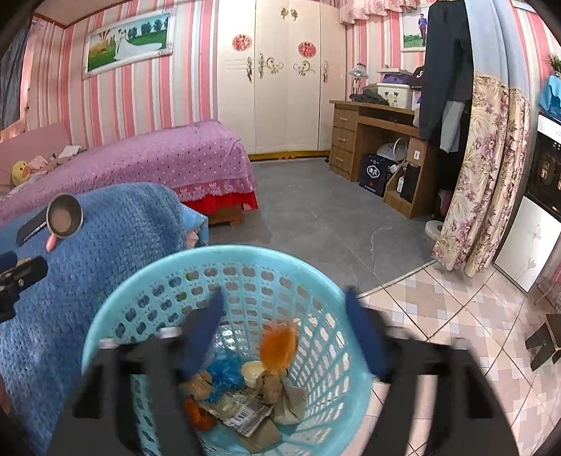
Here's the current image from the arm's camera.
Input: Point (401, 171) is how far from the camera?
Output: roughly 1.468 m
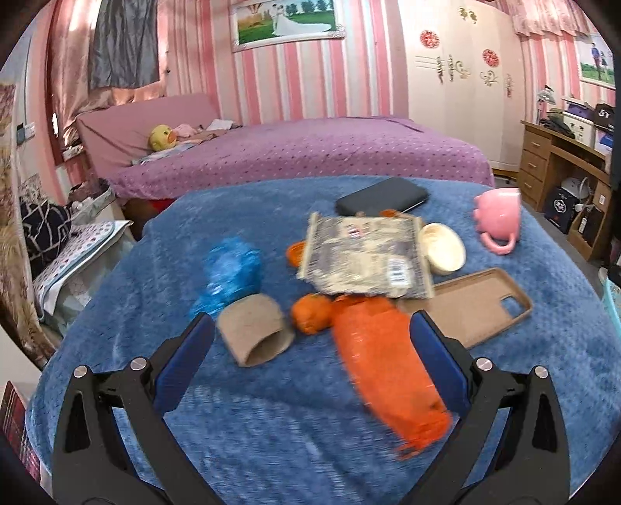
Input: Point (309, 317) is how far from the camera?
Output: roughly 0.186 m
